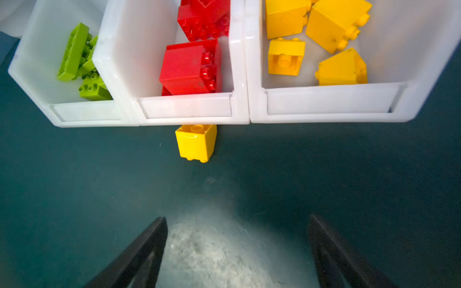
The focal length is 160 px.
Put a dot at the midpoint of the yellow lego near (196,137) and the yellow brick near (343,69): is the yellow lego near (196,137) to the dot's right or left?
Left
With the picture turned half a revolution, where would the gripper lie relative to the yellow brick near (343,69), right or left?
Right
